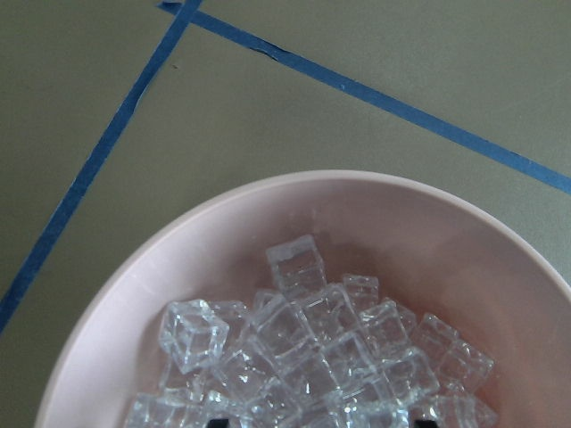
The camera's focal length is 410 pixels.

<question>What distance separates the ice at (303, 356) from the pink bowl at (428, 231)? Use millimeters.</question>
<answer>80</answer>
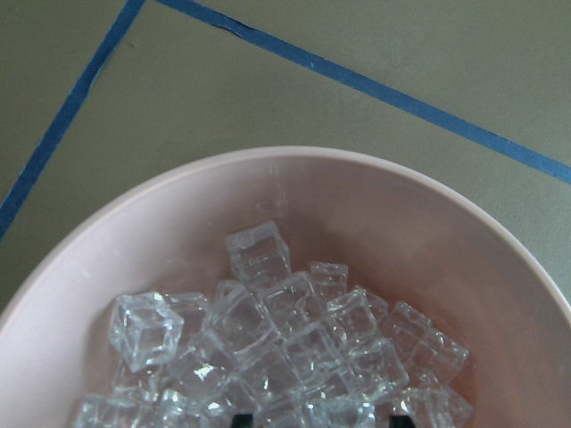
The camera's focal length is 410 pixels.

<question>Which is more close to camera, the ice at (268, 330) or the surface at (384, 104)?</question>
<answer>ice at (268, 330)</answer>
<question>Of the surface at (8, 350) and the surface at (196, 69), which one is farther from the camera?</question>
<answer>surface at (196, 69)</answer>
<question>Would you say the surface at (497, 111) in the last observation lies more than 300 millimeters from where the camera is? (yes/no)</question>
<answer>no</answer>
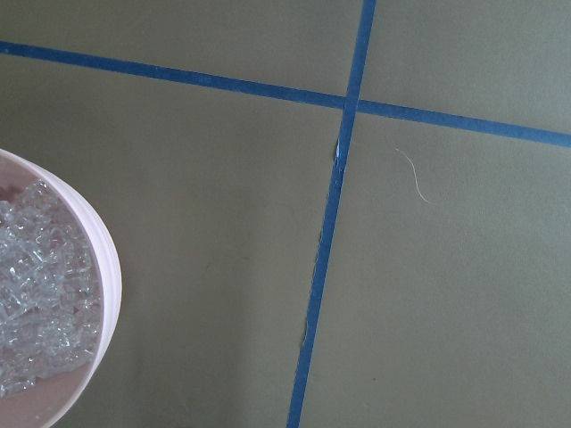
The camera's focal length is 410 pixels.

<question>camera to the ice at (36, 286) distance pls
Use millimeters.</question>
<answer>307</answer>
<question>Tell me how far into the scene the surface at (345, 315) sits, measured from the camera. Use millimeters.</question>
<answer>344</answer>
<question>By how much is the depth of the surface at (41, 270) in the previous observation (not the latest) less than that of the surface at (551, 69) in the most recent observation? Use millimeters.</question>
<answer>201</answer>
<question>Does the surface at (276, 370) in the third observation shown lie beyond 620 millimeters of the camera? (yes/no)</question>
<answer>no</answer>
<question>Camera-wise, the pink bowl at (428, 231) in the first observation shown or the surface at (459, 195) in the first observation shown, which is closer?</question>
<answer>pink bowl at (428, 231) in the first observation shown</answer>
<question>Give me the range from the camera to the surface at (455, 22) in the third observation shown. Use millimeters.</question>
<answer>328</answer>
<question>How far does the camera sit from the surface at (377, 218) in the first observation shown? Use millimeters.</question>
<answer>175</answer>
